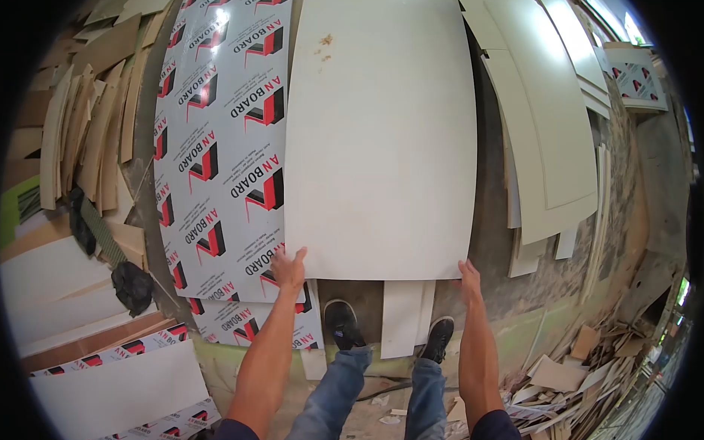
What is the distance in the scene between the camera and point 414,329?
0.701 meters

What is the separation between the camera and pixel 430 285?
2.243ft

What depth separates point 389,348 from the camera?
0.701m

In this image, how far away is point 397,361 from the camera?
75.4 centimetres

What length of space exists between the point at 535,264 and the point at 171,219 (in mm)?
1340

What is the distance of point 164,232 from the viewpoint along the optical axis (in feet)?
1.950

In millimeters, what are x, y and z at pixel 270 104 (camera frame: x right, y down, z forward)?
(-219, -315, 541)

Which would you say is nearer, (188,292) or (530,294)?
(188,292)

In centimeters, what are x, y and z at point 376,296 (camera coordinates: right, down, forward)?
(7.9, 24.3, 70.3)

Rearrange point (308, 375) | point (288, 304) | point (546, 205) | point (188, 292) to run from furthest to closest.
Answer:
point (308, 375) > point (188, 292) > point (546, 205) > point (288, 304)

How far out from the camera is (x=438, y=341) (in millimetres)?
694

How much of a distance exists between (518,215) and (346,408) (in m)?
0.698

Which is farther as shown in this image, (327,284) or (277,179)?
(327,284)

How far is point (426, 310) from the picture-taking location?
70.1 centimetres

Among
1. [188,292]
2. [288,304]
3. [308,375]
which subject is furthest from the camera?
[308,375]

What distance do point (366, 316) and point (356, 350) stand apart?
12.7 centimetres

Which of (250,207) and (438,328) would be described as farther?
(438,328)

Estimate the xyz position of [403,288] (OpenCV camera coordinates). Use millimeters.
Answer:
(159, 210, 675)

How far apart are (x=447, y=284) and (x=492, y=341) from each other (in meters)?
0.361

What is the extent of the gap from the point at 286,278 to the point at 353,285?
0.268 m

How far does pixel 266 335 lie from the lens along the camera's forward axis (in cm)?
33.9

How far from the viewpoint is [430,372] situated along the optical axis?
62.3 centimetres

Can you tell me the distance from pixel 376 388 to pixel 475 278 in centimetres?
64.9
